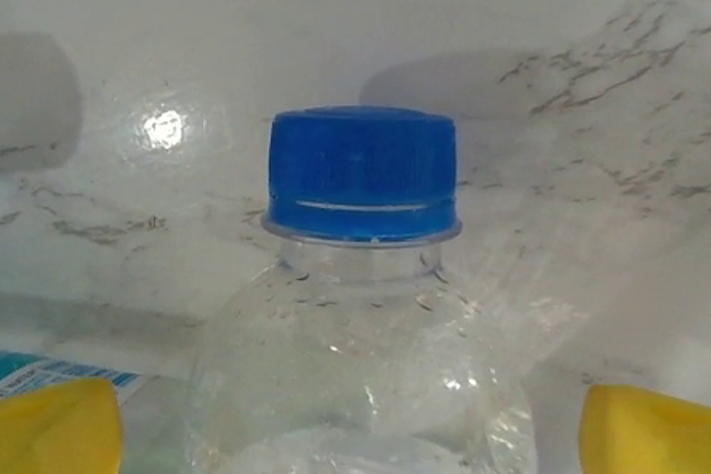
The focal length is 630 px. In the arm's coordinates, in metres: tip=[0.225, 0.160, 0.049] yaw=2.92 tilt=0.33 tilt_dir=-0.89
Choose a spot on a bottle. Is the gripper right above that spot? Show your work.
Bottle: pixel (353, 415)
Going straight down, the gripper lands at: (351, 415)
Offset right in the picture ≈ 0.000 m
Offset up in the picture ≈ 0.000 m
Picture right, in the arm's axes = (cos(yaw), sin(yaw)) = (cos(2.92), sin(2.92)) = (-0.976, 0.220)
Picture up, in the arm's axes = (-sin(yaw), cos(yaw)) = (-0.220, -0.976)
Move = offset right × picture right + offset up × picture up = 0.000 × (-0.976, 0.220) + 0.000 × (-0.220, -0.976) = (0.000, 0.000) m
New position = tip + move = (0.225, 0.160) + (0.000, 0.000) = (0.225, 0.160) m
Distance to move = √(0.000² + 0.000²) = 0.000 m
Lined up (within 0.02 m)? 0.000 < 0.02, so yes
